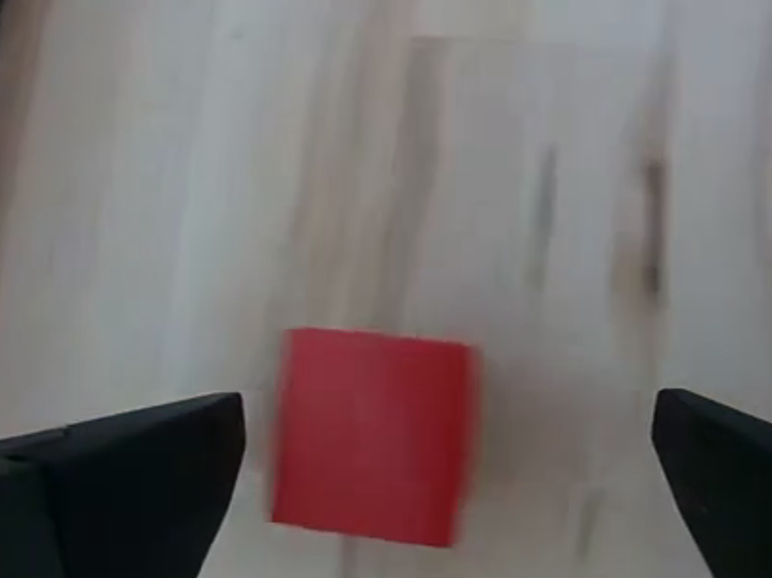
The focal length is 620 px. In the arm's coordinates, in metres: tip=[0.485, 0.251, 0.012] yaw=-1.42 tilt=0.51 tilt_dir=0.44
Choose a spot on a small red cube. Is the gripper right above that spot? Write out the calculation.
Small red cube: pixel (378, 393)
Going straight down, the gripper lands at: (448, 420)
Gap right in the image ~ -0.009 m
Gap up in the image ~ 0.004 m
Image right, in the arm's axes = (cos(yaw), sin(yaw)) = (cos(-1.42), sin(-1.42)) = (0.150, -0.989)
Image up, in the arm's axes = (-sin(yaw), cos(yaw)) = (0.989, 0.150)
Move = gap right * image right + gap up * image up = -0.009 * (0.150, -0.989) + 0.004 * (0.989, 0.150) = (0.003, 0.010) m
New position = tip + move = (0.485, 0.251) + (0.003, 0.010) = (0.488, 0.261) m
Distance to move = sqrt(0.003**2 + 0.010**2) = 0.010 m
Lined up (within 0.02 m)? 0.010 < 0.02, so yes
